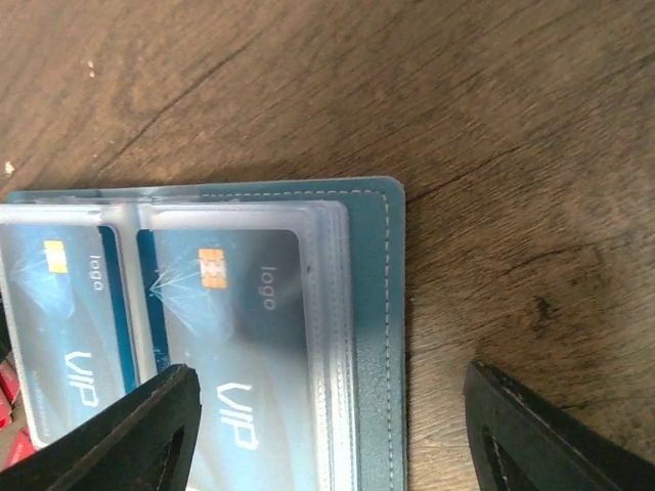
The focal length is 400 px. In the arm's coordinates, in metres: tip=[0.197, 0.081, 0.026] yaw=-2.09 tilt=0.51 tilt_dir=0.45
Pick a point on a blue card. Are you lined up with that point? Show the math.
Blue card: at (226, 309)
Where the gripper would land: (346, 373)
Offset right in the picture ~ -0.034 m
Offset up in the picture ~ 0.014 m
Picture right, in the arm's axes = (cos(yaw), sin(yaw)) = (cos(-2.09), sin(-2.09)) = (-0.496, -0.868)
Picture up, in the arm's axes = (-sin(yaw), cos(yaw)) = (0.868, -0.496)
Move = offset right * picture right + offset up * picture up = -0.034 * (-0.496, -0.868) + 0.014 * (0.868, -0.496) = (0.029, 0.023) m
Target = tip + move = (0.197, 0.081) + (0.029, 0.023) = (0.226, 0.104) m
Length of the move = sqrt(0.029**2 + 0.023**2) = 0.037 m
Lined up (within 0.02 m)? 0.037 >= 0.02, so no
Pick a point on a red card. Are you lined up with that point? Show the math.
Red card: at (18, 445)
Where the gripper would land: (346, 373)
Offset right in the picture ~ -0.171 m
Offset up in the picture ~ -0.077 m
Picture right, in the arm's axes = (cos(yaw), sin(yaw)) = (cos(-2.09), sin(-2.09)) = (-0.496, -0.868)
Picture up, in the arm's axes = (-sin(yaw), cos(yaw)) = (0.868, -0.496)
Move = offset right * picture right + offset up * picture up = -0.171 * (-0.496, -0.868) + (-0.077) * (0.868, -0.496) = (0.018, 0.187) m
Target = tip + move = (0.197, 0.081) + (0.018, 0.187) = (0.215, 0.268) m
Length of the move = sqrt(0.018**2 + 0.187**2) = 0.188 m
Lined up (within 0.02 m)? 0.188 >= 0.02, so no
